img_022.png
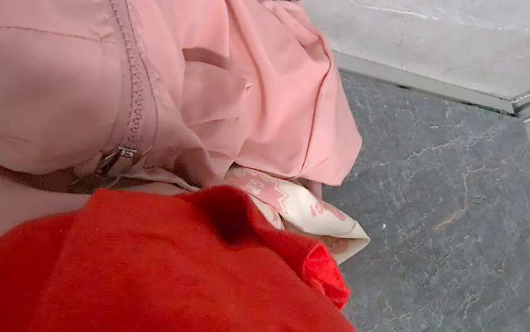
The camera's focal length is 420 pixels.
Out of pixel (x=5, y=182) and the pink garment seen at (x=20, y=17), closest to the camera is the pink garment seen at (x=20, y=17).
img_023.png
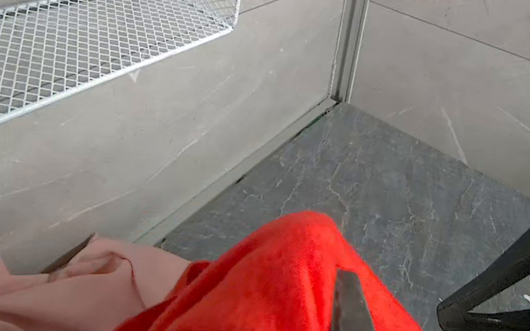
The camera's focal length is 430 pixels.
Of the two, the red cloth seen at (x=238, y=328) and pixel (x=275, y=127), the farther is pixel (x=275, y=127).
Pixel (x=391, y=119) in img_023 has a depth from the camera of 83.2 centimetres.
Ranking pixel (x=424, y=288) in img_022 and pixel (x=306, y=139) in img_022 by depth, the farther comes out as pixel (x=424, y=288) in img_022.
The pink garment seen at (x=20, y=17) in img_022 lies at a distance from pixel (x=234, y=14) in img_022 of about 15.6 centimetres.
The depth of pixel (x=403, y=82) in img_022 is 53.2 centimetres.
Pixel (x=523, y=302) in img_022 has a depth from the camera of 51.7 centimetres.
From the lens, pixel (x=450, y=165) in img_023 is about 70.3 centimetres away.
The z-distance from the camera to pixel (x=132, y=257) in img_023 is 45.2 centimetres.
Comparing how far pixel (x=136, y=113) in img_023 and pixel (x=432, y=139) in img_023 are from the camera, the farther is pixel (x=432, y=139) in img_023.
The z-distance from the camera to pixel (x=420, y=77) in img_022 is 55.4 centimetres.
